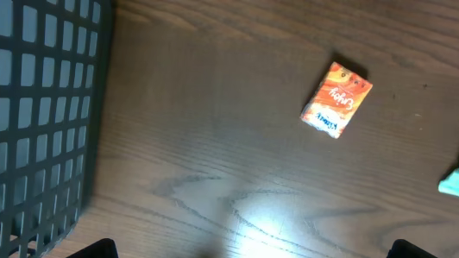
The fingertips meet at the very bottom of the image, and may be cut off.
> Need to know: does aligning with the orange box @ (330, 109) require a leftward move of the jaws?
no
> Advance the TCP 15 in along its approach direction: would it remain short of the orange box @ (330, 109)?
no
